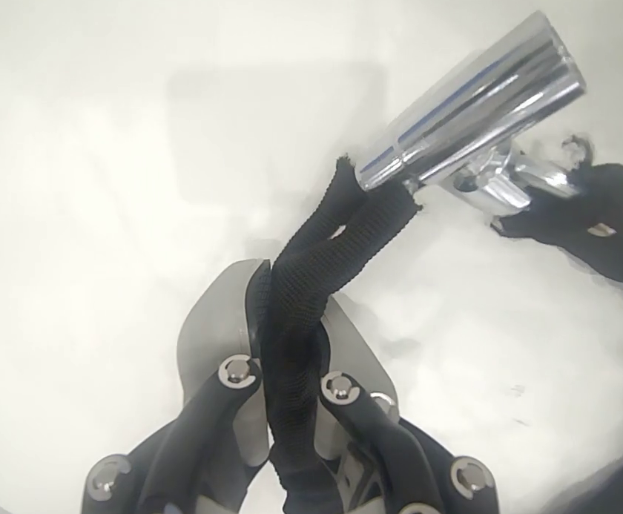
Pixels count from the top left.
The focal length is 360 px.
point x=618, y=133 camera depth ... 100 mm
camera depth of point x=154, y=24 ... 110 mm
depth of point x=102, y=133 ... 123 mm
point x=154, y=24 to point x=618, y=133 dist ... 137 mm
